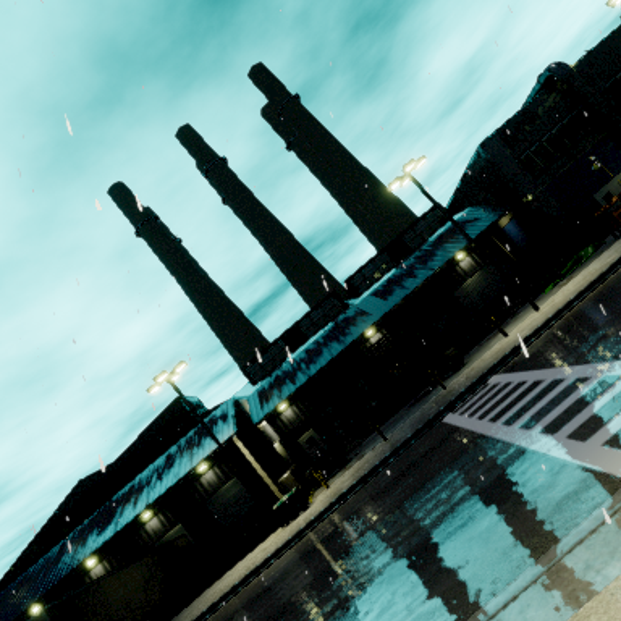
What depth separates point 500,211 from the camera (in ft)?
123

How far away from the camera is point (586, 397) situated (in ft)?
36.0

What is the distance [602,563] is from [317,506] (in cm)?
1896

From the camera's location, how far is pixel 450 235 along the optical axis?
40570mm

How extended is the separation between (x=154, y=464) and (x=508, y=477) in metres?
29.9

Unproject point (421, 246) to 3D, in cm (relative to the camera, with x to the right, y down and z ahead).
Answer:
(941, -538, 4474)

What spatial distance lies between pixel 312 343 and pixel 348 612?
31.8 meters

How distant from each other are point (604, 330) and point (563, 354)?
1381 mm

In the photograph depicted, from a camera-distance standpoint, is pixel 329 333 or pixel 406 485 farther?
pixel 329 333

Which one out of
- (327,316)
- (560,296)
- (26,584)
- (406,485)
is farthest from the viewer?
(327,316)

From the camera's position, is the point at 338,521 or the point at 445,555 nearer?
the point at 445,555

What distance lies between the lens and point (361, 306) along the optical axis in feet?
135

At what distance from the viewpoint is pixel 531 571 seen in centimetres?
609

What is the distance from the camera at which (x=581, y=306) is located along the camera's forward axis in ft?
66.9

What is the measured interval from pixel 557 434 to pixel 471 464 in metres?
2.87

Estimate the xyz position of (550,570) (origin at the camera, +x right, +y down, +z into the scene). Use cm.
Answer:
(272, 295, 588)

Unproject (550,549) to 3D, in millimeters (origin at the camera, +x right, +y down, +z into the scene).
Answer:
(2867, 2867, 6217)

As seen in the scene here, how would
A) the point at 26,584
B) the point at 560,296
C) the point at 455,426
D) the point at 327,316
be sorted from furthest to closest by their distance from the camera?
the point at 327,316, the point at 26,584, the point at 560,296, the point at 455,426

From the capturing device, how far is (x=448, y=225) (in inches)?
1688

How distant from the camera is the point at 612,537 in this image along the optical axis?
560 centimetres

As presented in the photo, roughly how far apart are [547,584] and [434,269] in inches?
1266

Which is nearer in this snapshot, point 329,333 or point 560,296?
point 560,296

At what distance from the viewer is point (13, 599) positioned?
3183 centimetres
